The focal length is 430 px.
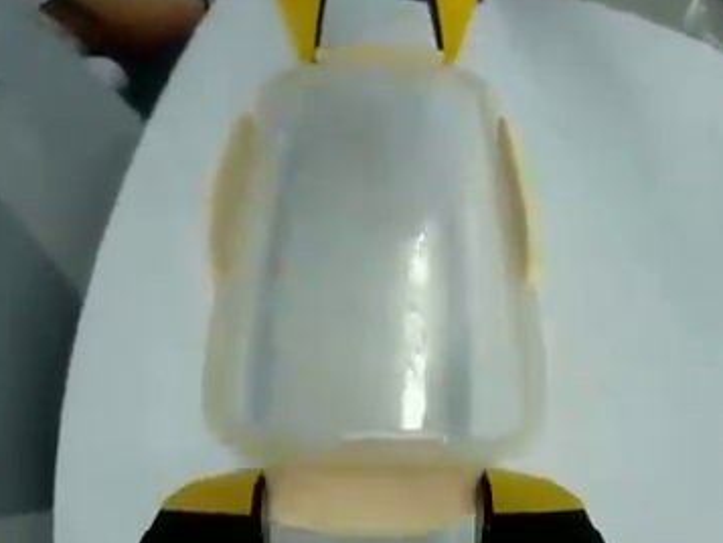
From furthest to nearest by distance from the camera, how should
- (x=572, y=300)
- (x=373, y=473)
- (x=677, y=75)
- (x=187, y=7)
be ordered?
(x=187, y=7) → (x=677, y=75) → (x=572, y=300) → (x=373, y=473)

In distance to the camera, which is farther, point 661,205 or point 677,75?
point 677,75

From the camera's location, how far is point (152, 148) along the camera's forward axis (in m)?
0.280

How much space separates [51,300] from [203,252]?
0.118 metres

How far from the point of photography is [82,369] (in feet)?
0.689

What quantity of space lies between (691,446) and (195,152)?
0.389 meters

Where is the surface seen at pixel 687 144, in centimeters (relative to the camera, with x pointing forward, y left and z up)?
(30.8, -31.1, 12.1)

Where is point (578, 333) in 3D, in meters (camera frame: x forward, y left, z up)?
(0.227, -0.127, -0.037)

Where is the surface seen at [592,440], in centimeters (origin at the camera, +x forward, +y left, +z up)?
(20.0, -12.8, -9.5)

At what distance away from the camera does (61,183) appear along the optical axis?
0.241m

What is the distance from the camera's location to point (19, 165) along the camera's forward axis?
209mm

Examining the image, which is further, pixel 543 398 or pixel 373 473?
pixel 543 398

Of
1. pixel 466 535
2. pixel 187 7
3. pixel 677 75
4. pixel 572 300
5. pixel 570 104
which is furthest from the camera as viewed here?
pixel 187 7

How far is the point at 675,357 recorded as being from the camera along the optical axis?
21.9cm

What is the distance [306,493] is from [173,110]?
298 millimetres

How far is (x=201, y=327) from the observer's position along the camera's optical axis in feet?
0.736

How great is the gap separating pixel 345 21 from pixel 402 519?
39.4cm

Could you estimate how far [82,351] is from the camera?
0.703 feet

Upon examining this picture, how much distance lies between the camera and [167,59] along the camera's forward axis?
20.20 inches

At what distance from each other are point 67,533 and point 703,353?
0.419 m

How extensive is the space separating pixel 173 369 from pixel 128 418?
4.0 cm

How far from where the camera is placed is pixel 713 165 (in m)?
0.300

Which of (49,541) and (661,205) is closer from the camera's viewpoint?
(49,541)
